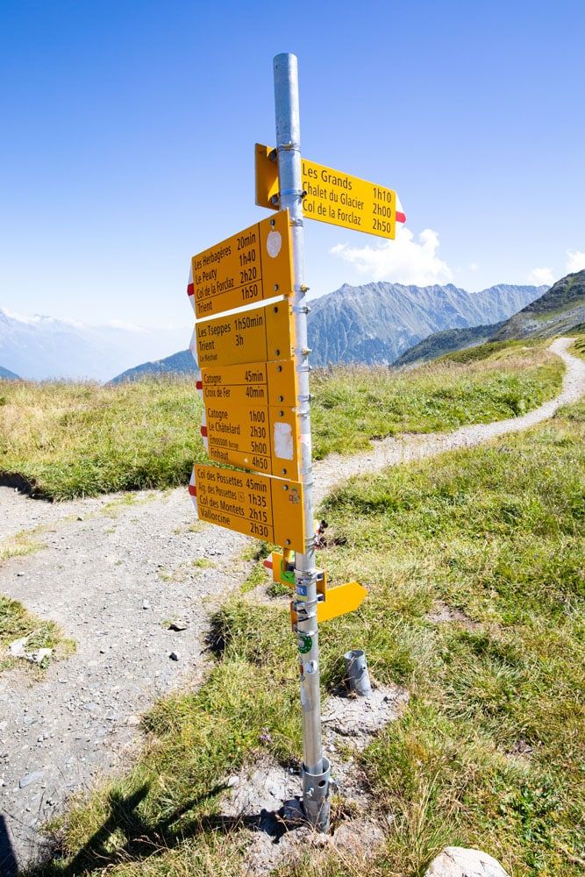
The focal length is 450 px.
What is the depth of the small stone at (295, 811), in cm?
268.9
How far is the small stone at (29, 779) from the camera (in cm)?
333.6
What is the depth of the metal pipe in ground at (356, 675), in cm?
353.5
